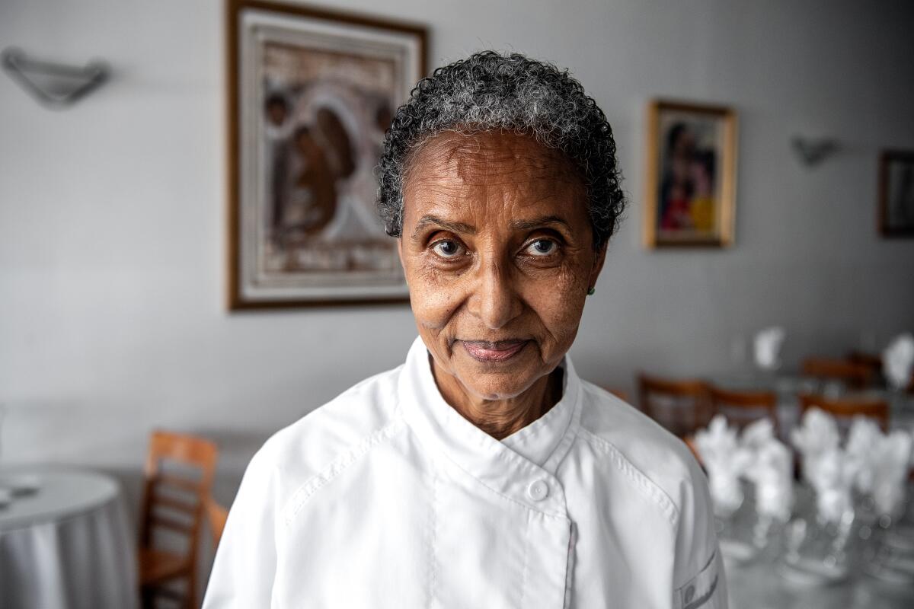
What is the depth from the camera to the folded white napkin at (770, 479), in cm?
211.1
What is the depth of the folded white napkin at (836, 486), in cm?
205.1
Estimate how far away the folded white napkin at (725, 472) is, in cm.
219.3
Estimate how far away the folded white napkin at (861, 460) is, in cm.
211.3
